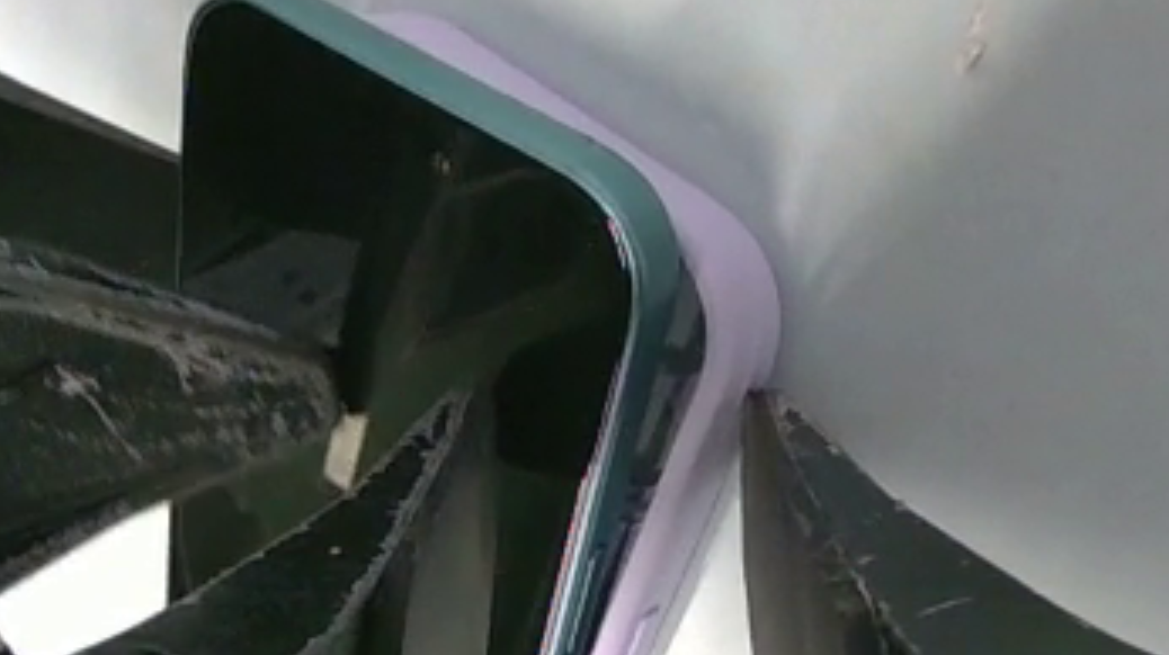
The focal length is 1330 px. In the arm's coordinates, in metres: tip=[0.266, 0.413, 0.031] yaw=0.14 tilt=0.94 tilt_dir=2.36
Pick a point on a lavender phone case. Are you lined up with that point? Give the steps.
Lavender phone case: pixel (731, 275)
Going straight down, the gripper lands at: (619, 414)
Gap right in the picture ≈ 0.012 m
Gap up in the picture ≈ 0.016 m
Picture right, in the arm's axes = (cos(yaw), sin(yaw)) = (cos(0.14), sin(0.14)) = (0.990, 0.140)
Picture up, in the arm's axes = (-sin(yaw), cos(yaw)) = (-0.140, 0.990)
Move = gap right · picture right + gap up · picture up = 0.012 · (0.990, 0.140) + 0.016 · (-0.140, 0.990) = (0.010, 0.018) m
New position = tip + move = (0.266, 0.413) + (0.010, 0.018) = (0.276, 0.431) m
Length of the move = √(0.010² + 0.018²) = 0.021 m
Lined up (within 0.02 m)? 0.021 ≥ 0.02, so no
